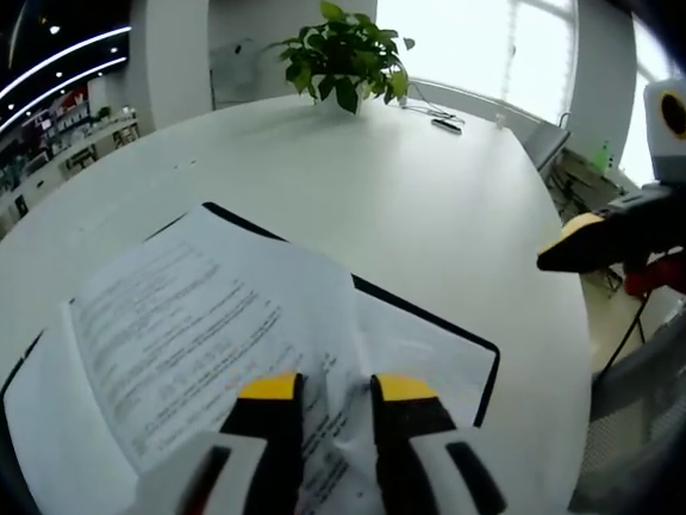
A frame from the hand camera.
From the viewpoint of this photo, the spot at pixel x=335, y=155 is 0.381 meters away.
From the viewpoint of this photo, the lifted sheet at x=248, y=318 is 0.145 meters away.
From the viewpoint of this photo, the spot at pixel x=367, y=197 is 0.283 meters away.
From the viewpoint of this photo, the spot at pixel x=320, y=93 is 0.556 meters away.
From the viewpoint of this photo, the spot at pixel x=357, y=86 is 0.538 meters away.
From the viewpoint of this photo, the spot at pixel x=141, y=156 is 0.431 meters away.
